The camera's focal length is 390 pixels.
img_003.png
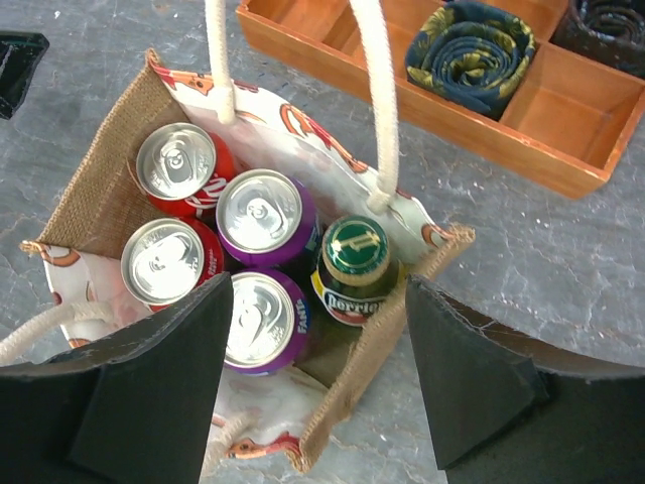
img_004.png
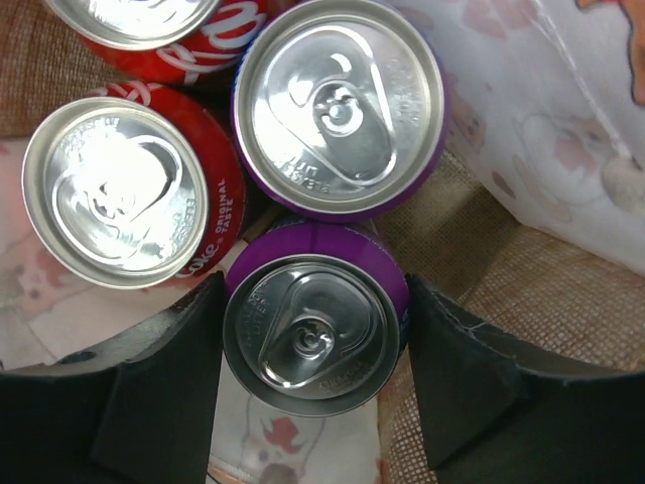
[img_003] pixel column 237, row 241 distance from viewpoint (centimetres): 23.9
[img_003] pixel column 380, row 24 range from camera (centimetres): 14.3
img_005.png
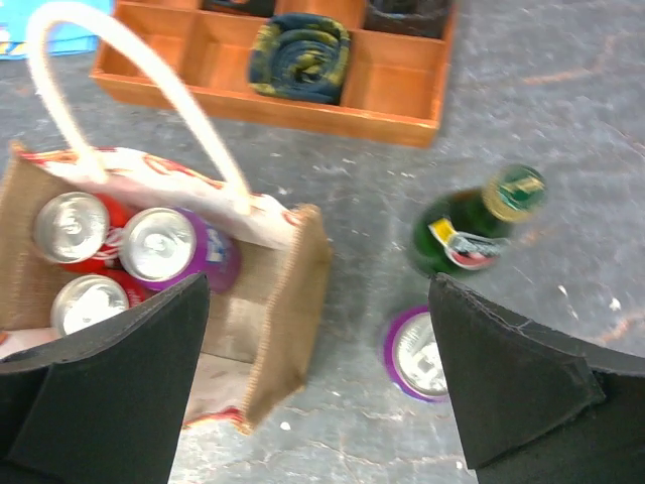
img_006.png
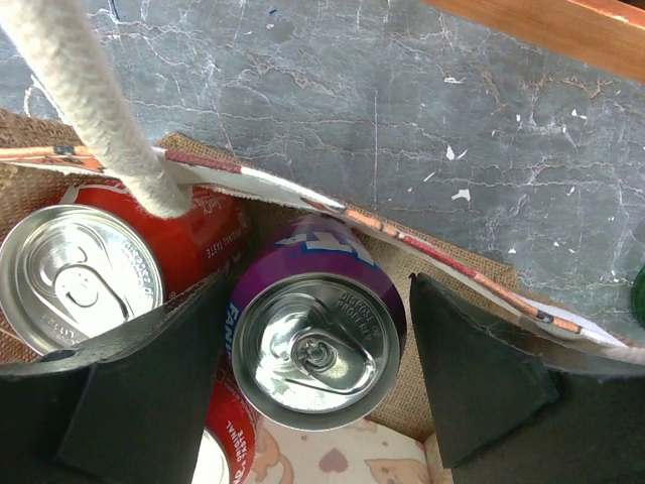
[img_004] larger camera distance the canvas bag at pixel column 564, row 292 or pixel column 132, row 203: canvas bag at pixel column 564, row 292
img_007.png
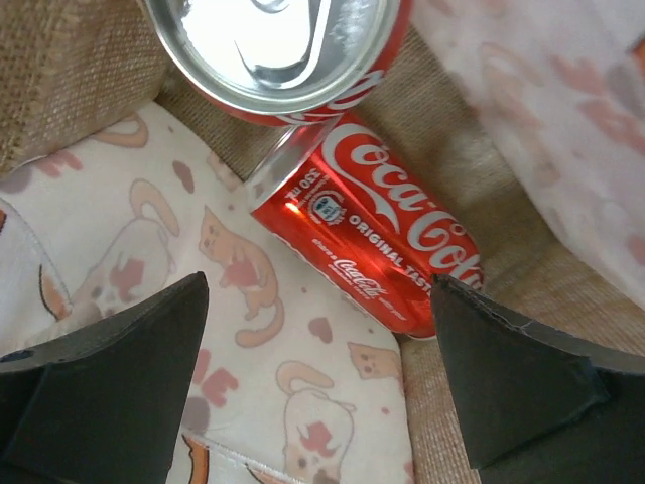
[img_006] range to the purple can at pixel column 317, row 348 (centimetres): 12.1
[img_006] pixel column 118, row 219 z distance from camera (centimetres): 11.7
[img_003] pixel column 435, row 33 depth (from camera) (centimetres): 32.1
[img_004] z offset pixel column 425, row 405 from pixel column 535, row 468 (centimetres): 5.2
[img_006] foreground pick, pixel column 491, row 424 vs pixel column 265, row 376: pixel column 491, row 424
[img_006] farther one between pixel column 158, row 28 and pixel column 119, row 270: pixel column 158, row 28
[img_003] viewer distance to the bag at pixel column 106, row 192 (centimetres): 24.3
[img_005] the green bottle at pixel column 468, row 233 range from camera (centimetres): 24.8
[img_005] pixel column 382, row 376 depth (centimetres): 36.1
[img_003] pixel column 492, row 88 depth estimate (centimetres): 30.3
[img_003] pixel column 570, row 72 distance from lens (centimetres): 32.6
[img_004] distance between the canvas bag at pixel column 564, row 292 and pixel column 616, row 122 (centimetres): 6.8
